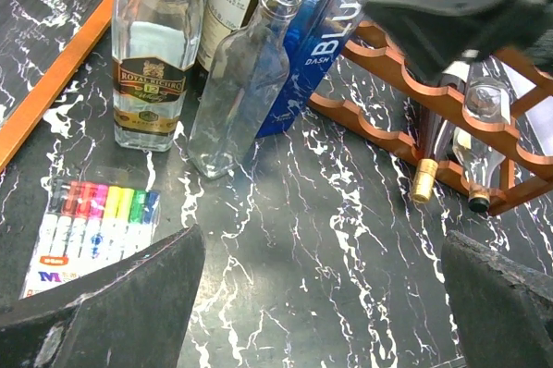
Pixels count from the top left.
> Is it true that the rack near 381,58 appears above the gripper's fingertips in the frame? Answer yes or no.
Yes.
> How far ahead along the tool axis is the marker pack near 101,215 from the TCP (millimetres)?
Something like 152 mm.
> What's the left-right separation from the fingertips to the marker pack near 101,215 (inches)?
8.9 in left, approximately.
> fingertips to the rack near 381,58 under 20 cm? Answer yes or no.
no
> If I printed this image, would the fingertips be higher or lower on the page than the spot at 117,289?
The fingertips are higher in the image.
